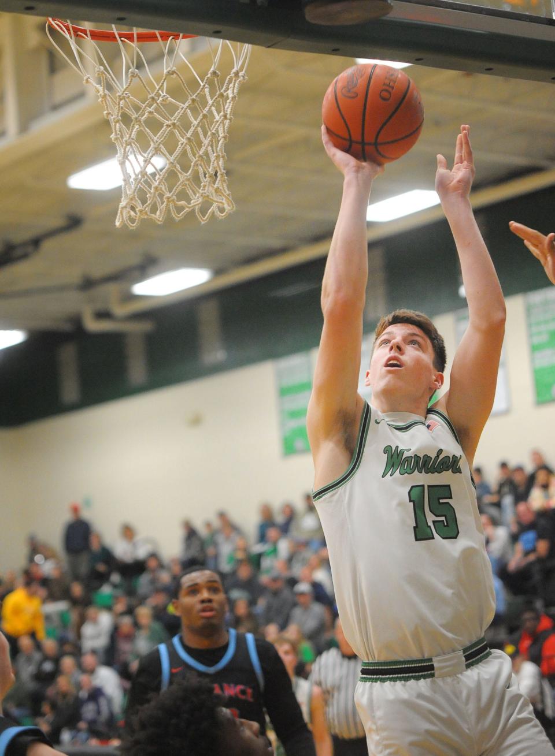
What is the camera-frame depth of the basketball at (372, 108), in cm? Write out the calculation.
Edges: (321, 114), (424, 114)
Physical span parallel to the image plane ≈ 30.1 cm
Span in the image = 424 − 321 = 103 px
Focal length ≈ 1040 px
Depth = focal length × physical span ÷ span in the image = 1040 × 30.1 ÷ 103 = 303.9 cm
